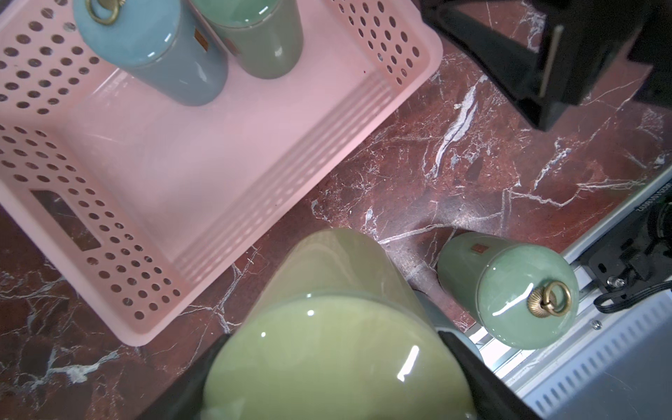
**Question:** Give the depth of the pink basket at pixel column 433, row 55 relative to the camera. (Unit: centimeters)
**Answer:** Depth: 18.2 cm.

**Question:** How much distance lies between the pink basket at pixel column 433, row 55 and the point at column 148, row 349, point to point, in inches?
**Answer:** They're about 16.2 in apart.

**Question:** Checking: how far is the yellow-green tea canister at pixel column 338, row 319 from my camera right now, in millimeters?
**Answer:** Somewhere near 63 mm.

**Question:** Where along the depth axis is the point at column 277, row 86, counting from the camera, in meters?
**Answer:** Estimated at 0.262 m.

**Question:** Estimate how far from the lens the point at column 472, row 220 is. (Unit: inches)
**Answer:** The depth is 10.6 in.

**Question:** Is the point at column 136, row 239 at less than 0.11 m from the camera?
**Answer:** No.

